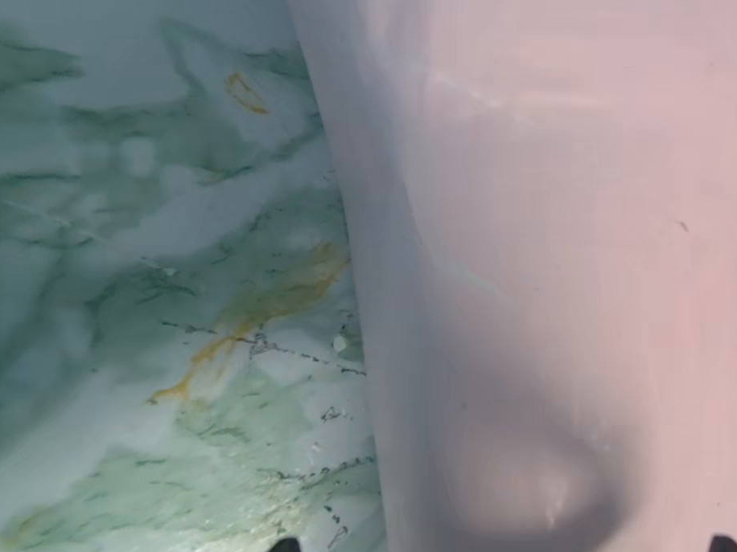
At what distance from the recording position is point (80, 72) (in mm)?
141

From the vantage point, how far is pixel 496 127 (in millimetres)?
81

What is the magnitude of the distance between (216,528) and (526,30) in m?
0.141

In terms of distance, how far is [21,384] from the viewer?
0.144 metres

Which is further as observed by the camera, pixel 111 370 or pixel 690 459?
pixel 111 370

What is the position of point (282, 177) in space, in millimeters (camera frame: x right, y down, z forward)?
(-21, -26, 156)

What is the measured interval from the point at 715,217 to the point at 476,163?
2.43 inches

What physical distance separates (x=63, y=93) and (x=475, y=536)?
12.6 cm

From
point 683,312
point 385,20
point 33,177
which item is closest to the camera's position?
point 385,20

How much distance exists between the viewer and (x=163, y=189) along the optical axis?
0.148 metres

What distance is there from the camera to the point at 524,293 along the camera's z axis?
87 mm

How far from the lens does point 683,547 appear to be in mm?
107

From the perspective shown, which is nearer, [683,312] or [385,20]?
[385,20]

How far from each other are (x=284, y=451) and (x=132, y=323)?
0.051 metres

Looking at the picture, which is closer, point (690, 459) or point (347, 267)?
point (690, 459)

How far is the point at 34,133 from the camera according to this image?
14.0 cm

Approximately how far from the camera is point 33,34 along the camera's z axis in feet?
0.452

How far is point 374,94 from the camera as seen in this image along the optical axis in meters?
0.084

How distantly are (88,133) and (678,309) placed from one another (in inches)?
5.41

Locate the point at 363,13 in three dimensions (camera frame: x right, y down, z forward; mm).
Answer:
(0, -36, 81)

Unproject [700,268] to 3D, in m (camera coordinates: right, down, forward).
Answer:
(0.071, -0.001, 0.103)

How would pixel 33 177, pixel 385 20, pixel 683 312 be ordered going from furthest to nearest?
1. pixel 33 177
2. pixel 683 312
3. pixel 385 20

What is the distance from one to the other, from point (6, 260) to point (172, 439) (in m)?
0.053
